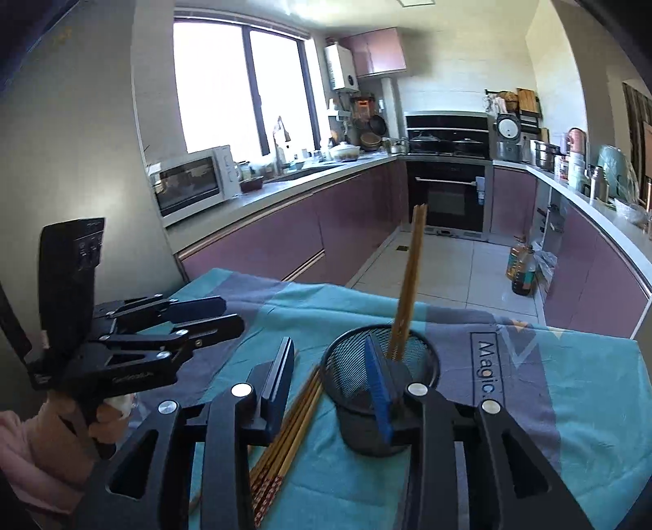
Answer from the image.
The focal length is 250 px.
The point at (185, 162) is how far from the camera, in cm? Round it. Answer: I'd say 74 centimeters.
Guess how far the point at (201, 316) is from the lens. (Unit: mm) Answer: Maybe 187 millimeters.
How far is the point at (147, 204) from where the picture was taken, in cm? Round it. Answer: I'd estimate 45 centimeters.
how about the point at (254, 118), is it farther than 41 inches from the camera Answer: yes
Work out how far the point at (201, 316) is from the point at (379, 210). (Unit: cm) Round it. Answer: It comes to 190 centimeters.
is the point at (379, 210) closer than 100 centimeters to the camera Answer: no
